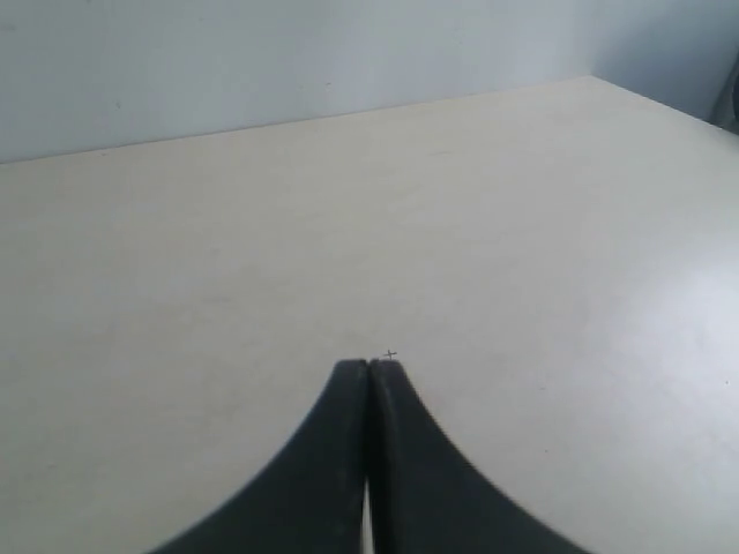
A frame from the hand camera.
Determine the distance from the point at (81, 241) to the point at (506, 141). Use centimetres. Estimated: 50.1cm.
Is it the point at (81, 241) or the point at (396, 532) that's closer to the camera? Closer: the point at (396, 532)
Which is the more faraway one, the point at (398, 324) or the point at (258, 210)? The point at (258, 210), by depth.
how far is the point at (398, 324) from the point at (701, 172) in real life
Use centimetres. Best guess: 50.0cm.
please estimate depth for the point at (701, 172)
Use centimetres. 70.3cm from the camera.
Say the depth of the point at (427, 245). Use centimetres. I'd estimate 51.4cm.
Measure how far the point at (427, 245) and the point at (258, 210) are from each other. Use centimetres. The distance is about 16.2cm.
